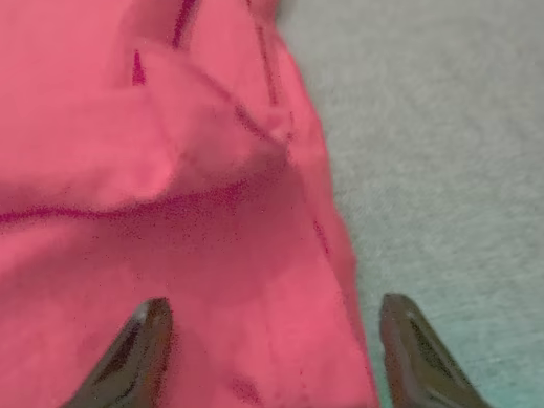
**Report the depth value at the surface at x=29, y=379. Measure in millimeters.**
around 99 millimeters

**depth check: the surface at x=189, y=275 beyond the surface at x=385, y=165?**
no

**How much distance separates the camera from the surface at x=176, y=315, in millimeters?**
around 109 millimeters

**Give the depth of the surface at x=425, y=322 relative to the camera. Measure in millimeters.**
around 96 millimeters

